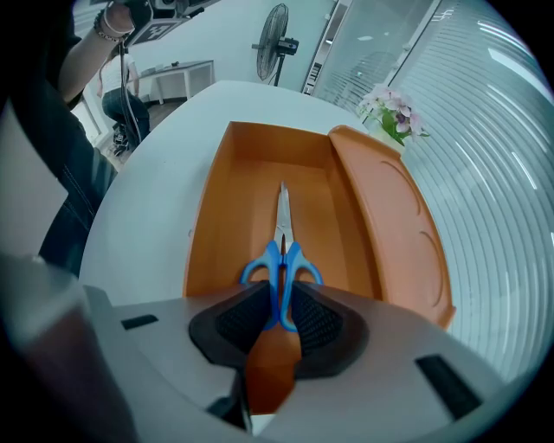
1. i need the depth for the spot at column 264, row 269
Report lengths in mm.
120 mm
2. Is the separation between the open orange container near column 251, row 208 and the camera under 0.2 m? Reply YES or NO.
YES
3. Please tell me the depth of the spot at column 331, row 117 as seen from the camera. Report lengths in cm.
37.9 cm
